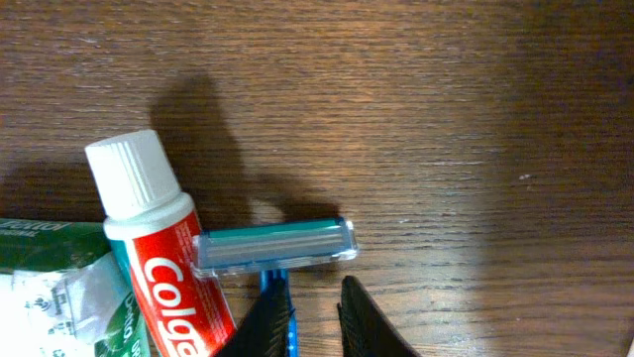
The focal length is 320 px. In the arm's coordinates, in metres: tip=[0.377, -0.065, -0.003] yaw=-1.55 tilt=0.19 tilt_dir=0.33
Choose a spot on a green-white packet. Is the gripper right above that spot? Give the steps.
Green-white packet: pixel (69, 306)
Going straight down, the gripper lands at: (316, 276)
Gap right in the picture ~ -0.059 m
Gap up in the picture ~ 0.007 m (measured parallel to the ground, though from here the point appears below the landing spot)
Picture right, in the arm's axes = (cos(yaw), sin(yaw)) = (cos(-1.55), sin(-1.55)) = (0.021, -1.000)
Picture up, in the arm's axes = (-sin(yaw), cos(yaw)) = (1.000, 0.021)
Move = gap right * picture right + gap up * picture up = -0.059 * (0.021, -1.000) + 0.007 * (1.000, 0.021) = (0.006, 0.059) m
Target = tip + move = (0.377, -0.065) + (0.006, 0.059) = (0.383, -0.006) m
Length of the move = sqrt(0.006**2 + 0.059**2) = 0.059 m
Lined up (within 0.02 m)? 0.059 >= 0.02, so no
